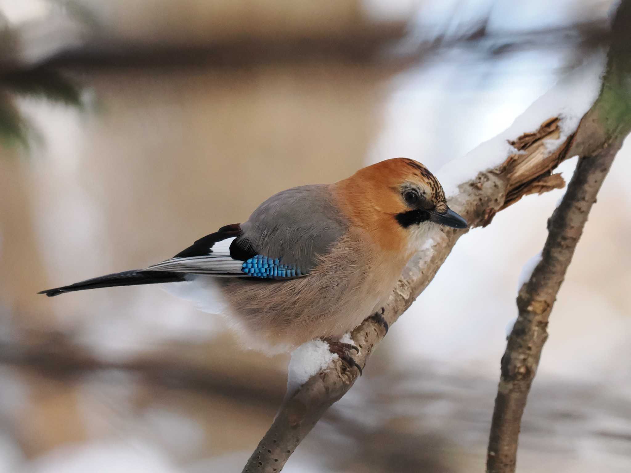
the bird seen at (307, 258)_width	13.3 cm
